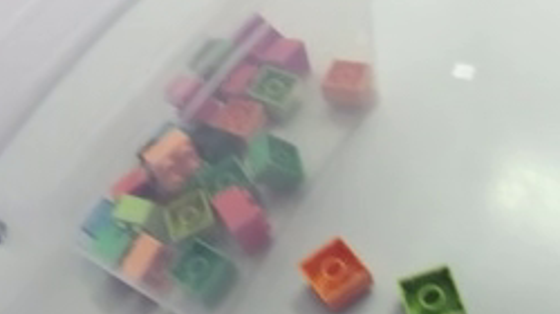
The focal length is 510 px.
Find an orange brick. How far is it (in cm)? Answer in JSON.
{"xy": [334, 272], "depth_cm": 30.4}
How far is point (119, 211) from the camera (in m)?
0.203
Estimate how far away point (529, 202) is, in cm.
31.5
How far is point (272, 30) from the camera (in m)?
0.242
